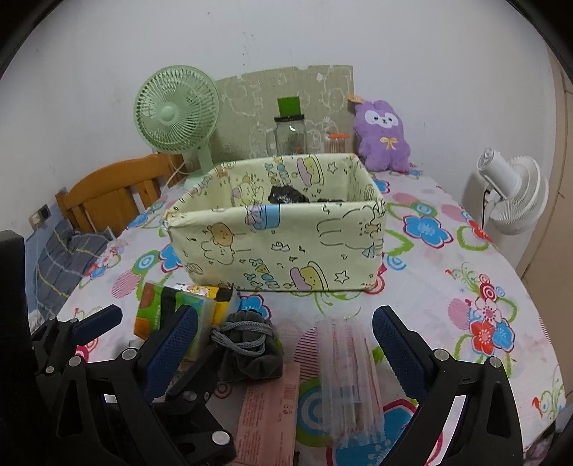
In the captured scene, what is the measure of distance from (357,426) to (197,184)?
279mm

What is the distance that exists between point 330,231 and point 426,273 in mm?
142

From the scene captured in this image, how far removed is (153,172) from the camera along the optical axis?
2.125ft

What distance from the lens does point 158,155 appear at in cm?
60.6

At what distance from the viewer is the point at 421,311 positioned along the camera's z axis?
0.18 metres

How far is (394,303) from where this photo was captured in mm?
192

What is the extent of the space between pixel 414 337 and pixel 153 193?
0.87 m

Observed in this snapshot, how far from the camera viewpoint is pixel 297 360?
16.4 cm

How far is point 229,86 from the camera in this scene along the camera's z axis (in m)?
0.51

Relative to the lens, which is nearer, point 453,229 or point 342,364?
point 342,364

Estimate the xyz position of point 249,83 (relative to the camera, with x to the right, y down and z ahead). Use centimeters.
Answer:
(-10.1, -46.4, 50.2)

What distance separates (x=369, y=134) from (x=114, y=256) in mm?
620

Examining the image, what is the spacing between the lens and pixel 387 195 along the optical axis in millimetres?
371

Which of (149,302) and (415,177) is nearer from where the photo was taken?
(149,302)

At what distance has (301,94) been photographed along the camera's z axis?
0.51 metres

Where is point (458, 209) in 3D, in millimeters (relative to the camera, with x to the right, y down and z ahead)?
(323, -67, 313)

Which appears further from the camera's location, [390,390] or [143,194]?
[143,194]
